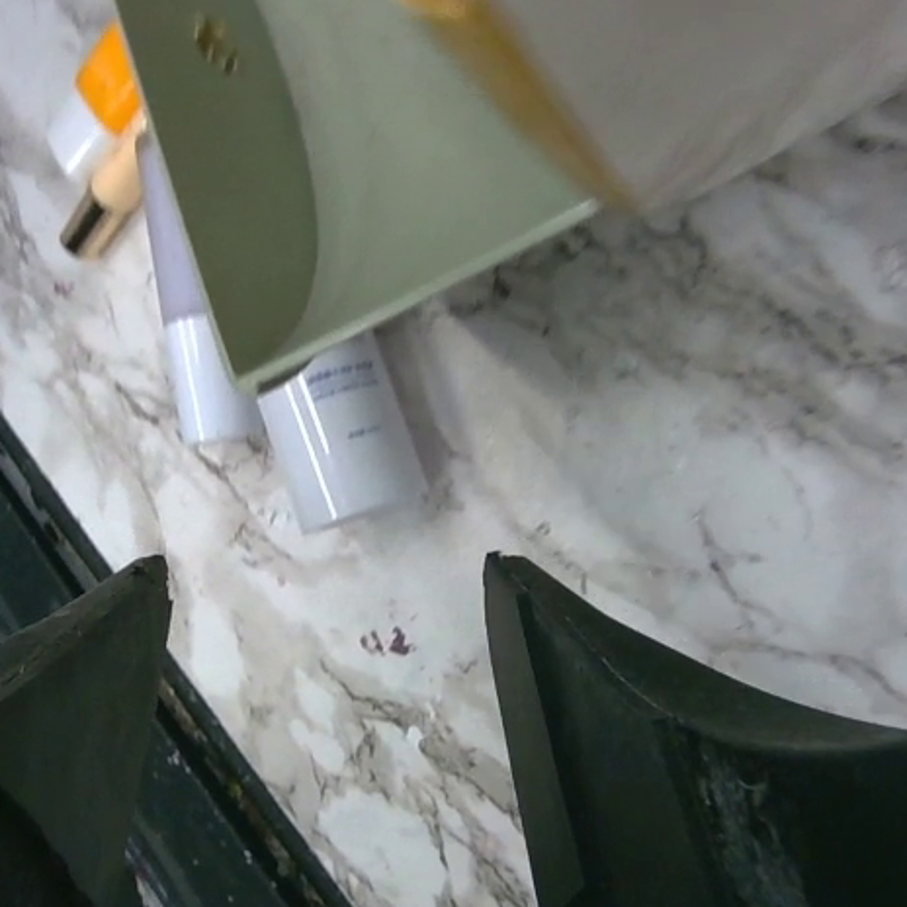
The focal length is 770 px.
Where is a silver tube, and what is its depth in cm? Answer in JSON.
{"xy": [345, 427], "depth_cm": 24.2}
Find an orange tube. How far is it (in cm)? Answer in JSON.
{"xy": [108, 79], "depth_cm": 29.6}
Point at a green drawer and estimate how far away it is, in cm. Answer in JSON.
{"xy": [315, 176], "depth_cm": 22.6}
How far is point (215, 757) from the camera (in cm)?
32.6
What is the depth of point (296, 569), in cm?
29.4
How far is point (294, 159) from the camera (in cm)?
21.6
